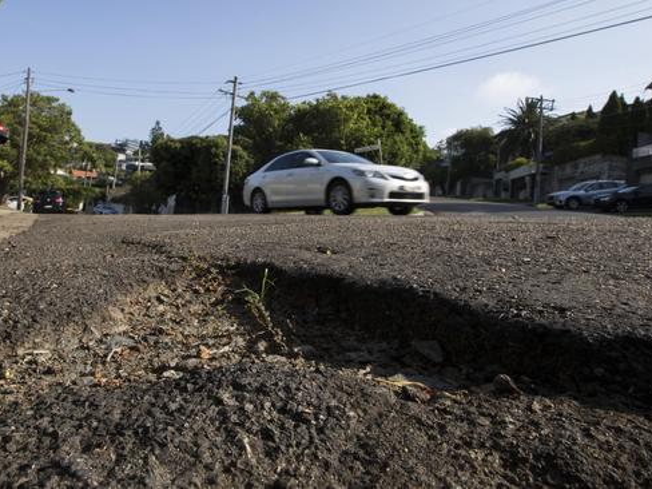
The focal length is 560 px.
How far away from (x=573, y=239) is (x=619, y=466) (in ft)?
9.44

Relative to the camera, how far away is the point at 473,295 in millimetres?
2306

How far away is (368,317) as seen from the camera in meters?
2.40

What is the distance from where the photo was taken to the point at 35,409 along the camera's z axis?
1.52m

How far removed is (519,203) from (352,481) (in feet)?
130

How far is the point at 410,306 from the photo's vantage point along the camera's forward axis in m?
2.33

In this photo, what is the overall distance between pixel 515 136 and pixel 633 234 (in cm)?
6658

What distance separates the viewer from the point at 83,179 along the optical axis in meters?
75.5

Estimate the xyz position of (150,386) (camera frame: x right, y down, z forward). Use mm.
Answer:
(-530, 429, 1658)

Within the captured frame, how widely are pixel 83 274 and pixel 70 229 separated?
3.24 meters

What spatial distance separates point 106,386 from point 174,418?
40 centimetres

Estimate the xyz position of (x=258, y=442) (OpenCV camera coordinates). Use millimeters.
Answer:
(-165, 483, 1349)

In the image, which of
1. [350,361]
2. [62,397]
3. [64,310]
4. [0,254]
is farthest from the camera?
[0,254]

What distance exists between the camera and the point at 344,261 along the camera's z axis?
320 cm

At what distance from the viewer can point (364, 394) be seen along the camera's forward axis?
159 cm

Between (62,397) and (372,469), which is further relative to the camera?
(62,397)

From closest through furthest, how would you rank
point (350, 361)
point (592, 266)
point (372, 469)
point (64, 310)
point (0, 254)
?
point (372, 469), point (350, 361), point (64, 310), point (592, 266), point (0, 254)

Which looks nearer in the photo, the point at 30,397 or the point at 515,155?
the point at 30,397

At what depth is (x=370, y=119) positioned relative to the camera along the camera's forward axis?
37278 mm

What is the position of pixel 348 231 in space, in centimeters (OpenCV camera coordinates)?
(19, -11, 479)

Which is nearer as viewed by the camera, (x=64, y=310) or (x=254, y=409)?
(x=254, y=409)

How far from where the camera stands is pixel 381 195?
344 inches

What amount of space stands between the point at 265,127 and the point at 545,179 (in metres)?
27.9
